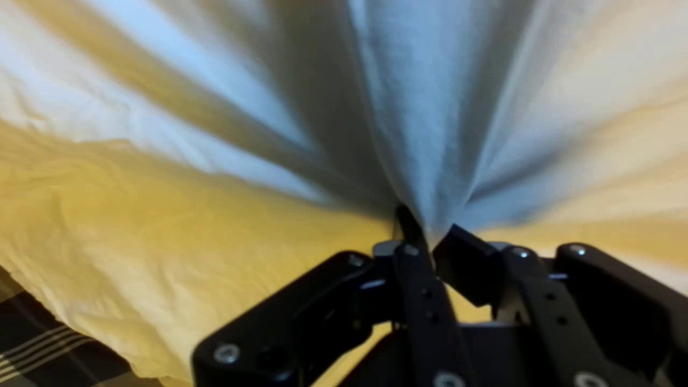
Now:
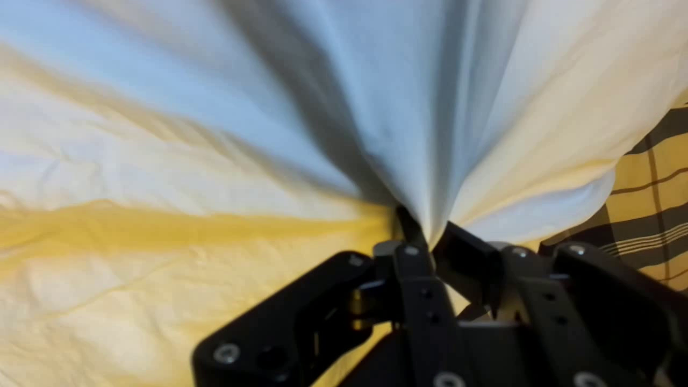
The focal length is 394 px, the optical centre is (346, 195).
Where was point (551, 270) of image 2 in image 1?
on the gripper
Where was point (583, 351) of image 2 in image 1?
on the gripper
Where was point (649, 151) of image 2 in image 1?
out of view
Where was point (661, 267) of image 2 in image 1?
out of view
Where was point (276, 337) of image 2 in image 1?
on the gripper
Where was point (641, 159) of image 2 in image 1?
out of view
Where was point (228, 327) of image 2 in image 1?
on the gripper
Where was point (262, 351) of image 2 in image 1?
on the gripper
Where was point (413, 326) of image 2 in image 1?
on the gripper
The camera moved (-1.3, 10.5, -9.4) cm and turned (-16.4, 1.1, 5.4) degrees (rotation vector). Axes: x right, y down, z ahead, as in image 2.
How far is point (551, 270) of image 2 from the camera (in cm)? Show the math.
In image 1: it moves with the camera, so can't triangulate
Depth ≈ 11.6 cm
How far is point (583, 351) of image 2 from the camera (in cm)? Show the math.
In image 1: it moves with the camera, so can't triangulate
Depth ≈ 7.6 cm
